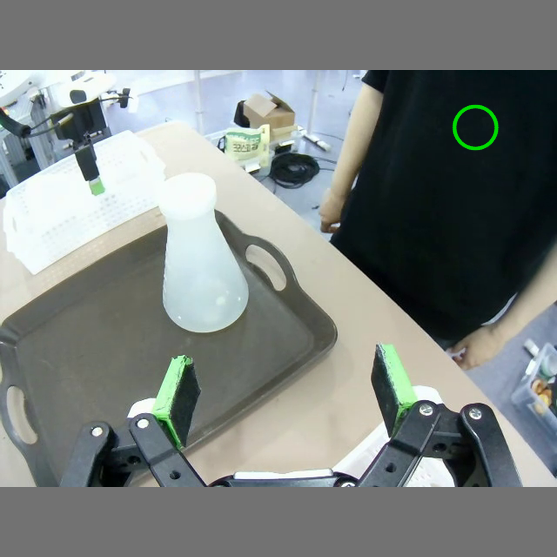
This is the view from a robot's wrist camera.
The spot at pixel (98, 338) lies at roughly 348 millimetres from the camera.
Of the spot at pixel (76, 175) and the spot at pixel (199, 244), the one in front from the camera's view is the spot at pixel (199, 244).
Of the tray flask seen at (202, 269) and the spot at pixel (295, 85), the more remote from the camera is the spot at pixel (295, 85).
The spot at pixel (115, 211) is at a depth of 443 millimetres.
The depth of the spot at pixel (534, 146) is 258 millimetres.
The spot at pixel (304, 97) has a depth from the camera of 2930 millimetres.
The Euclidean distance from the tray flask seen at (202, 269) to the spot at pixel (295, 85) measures 3788 millimetres.
